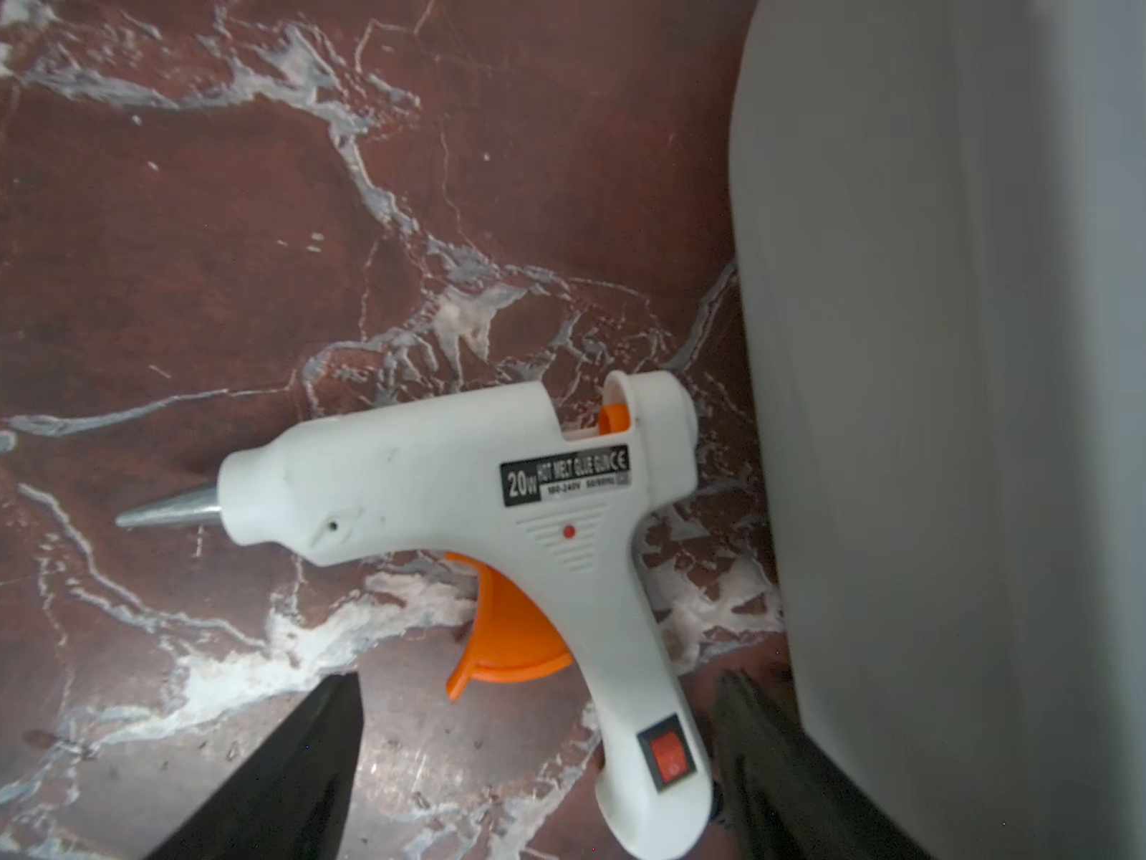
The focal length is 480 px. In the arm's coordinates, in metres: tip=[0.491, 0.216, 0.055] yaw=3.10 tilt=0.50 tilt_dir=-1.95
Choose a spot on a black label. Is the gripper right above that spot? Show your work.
Black label: at (565, 477)
Spot straight below the gripper: (521, 650)
Gap right in the picture ~ 0.008 m
Gap up in the picture ~ 0.039 m
Picture right, in the arm's axes = (cos(yaw), sin(yaw)) = (cos(3.10), sin(3.10)) = (-0.999, 0.042)
Picture up, in the arm's axes = (-sin(yaw), cos(yaw)) = (-0.042, -0.999)
Move = gap right * picture right + gap up * picture up = 0.008 * (-0.999, 0.042) + 0.039 * (-0.042, -0.999) = (-0.010, -0.039) m
Goal = tip + move = (0.491, 0.216) + (-0.010, -0.039) = (0.481, 0.177) m
Distance to move = sqrt((-0.010)**2 + (-0.039)**2) = 0.040 m
Lined up (within 0.02 m)? 0.040 >= 0.02, so no
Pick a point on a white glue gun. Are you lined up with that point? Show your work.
White glue gun: at (454, 484)
Spot straight below the gripper: (521, 650)
Gap right in the picture ~ -0.016 m
Gap up in the picture ~ 0.038 m
Picture right, in the arm's axes = (cos(yaw), sin(yaw)) = (cos(3.10), sin(3.10)) = (-0.999, 0.042)
Picture up, in the arm's axes = (-sin(yaw), cos(yaw)) = (-0.042, -0.999)
Move = gap right * picture right + gap up * picture up = -0.016 * (-0.999, 0.042) + 0.038 * (-0.042, -0.999) = (0.014, -0.039) m
Goal = tip + move = (0.491, 0.216) + (0.014, -0.039) = (0.505, 0.177) m
Distance to move = sqrt(0.014**2 + (-0.039)**2) = 0.041 m
Lined up (within 0.02 m)? 0.041 >= 0.02, so no
